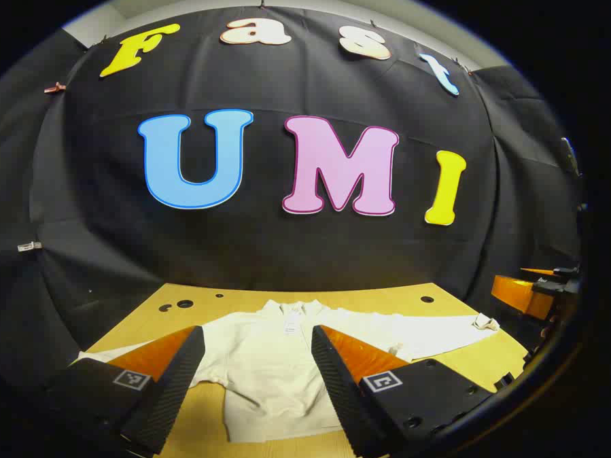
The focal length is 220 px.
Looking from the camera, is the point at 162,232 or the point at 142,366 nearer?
the point at 142,366

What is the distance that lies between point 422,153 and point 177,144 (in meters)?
0.723

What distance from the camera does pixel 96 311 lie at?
43.8 centimetres

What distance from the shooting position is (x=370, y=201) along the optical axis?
602mm

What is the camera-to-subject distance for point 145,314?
439 mm

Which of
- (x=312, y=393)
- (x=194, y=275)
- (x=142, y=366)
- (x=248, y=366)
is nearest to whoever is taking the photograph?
(x=142, y=366)

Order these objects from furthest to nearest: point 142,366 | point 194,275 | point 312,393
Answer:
point 194,275 → point 312,393 → point 142,366

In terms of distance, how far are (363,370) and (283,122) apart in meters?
0.584

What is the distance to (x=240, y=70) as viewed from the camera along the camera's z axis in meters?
0.447

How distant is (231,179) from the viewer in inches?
20.62

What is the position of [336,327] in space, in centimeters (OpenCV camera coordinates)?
(8.9, 28.0, 50.2)

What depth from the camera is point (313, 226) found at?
61.4cm

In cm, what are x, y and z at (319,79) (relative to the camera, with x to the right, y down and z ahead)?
(7.0, -48.7, 49.3)

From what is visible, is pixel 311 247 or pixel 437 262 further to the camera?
pixel 437 262

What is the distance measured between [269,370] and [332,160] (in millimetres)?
567

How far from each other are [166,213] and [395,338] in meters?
0.713

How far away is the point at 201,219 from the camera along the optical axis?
55.7cm

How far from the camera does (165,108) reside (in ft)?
1.403

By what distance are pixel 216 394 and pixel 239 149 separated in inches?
24.24

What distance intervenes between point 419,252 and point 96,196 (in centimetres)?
111.8

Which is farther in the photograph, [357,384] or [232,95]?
[232,95]

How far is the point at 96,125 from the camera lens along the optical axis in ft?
1.202

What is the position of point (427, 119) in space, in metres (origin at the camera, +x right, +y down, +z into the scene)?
(0.434, -0.403, 0.558)
